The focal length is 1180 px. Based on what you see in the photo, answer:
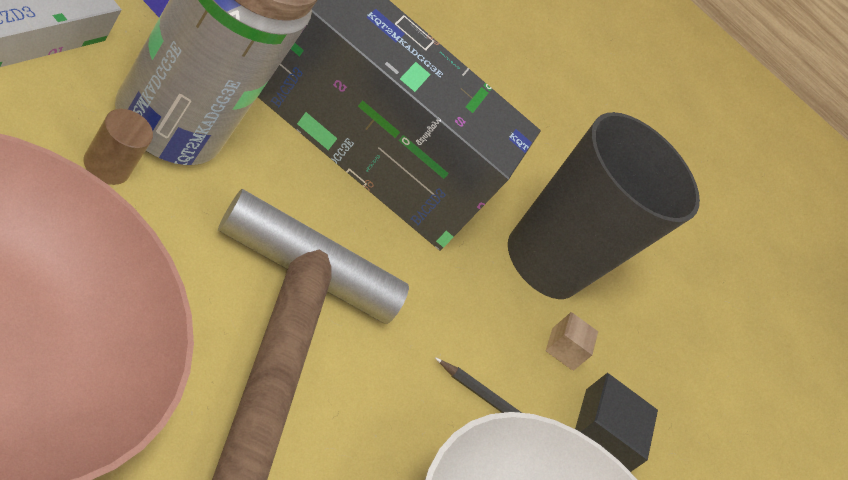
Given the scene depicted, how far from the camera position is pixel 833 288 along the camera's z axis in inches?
39.77

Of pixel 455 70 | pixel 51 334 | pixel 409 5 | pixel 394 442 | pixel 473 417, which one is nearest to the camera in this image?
pixel 51 334

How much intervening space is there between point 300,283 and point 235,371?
0.199 feet

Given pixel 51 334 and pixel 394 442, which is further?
pixel 394 442

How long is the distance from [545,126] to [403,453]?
35.4 centimetres

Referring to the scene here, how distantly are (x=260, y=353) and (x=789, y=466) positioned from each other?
416mm

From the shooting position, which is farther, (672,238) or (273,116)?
(672,238)

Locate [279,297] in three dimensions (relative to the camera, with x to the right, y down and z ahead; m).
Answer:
(-0.078, 0.031, 0.636)

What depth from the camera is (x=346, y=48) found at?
70.1 centimetres

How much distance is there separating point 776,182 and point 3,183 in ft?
2.36

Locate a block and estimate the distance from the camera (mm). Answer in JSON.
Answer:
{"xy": [618, 421], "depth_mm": 716}

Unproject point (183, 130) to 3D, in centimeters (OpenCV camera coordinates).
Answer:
(-13.1, -6.0, 64.5)

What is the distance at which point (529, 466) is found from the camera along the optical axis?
2.122 ft

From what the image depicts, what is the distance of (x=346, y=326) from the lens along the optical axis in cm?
67.2

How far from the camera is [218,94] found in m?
0.63

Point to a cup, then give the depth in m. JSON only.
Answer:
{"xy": [599, 211], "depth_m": 0.723}

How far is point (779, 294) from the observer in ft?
3.13

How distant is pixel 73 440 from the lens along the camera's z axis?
1.710 feet

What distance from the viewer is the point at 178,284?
57.5 centimetres
